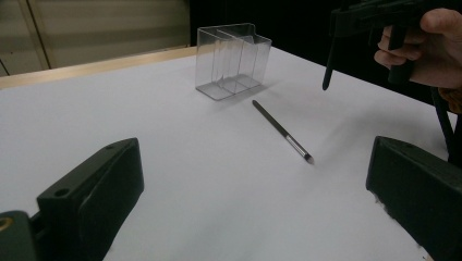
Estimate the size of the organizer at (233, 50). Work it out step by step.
Real span ~ 12.5 cm
Edge pixels: (231, 94), (235, 24)
Apparent span = sqrt((235 - 231)**2 + (94 - 24)**2) = 70 px
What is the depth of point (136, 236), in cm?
19.1
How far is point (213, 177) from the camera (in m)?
0.254
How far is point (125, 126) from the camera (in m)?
0.304
